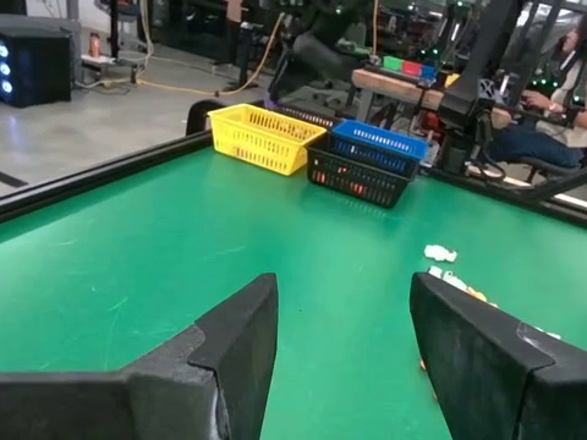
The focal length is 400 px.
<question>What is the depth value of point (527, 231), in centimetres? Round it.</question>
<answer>59 cm</answer>
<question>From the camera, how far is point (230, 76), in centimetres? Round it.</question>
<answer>474 cm</answer>
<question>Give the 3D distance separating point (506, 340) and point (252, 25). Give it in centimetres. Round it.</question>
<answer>400 cm</answer>
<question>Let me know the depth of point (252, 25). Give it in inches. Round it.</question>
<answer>142 in</answer>
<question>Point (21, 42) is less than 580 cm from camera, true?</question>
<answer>Yes</answer>
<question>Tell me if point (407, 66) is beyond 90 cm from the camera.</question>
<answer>Yes</answer>
